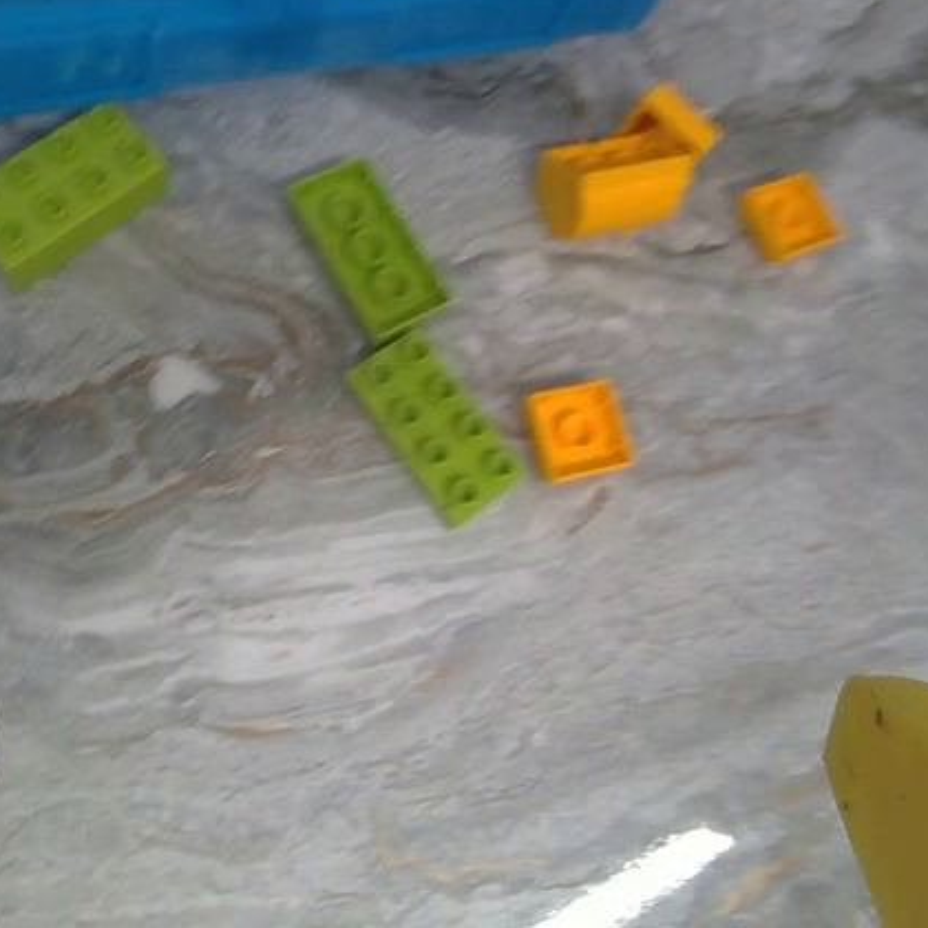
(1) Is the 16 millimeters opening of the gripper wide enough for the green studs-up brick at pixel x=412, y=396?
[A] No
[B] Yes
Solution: A
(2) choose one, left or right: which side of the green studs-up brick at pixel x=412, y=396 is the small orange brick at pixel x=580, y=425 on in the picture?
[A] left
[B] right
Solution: B
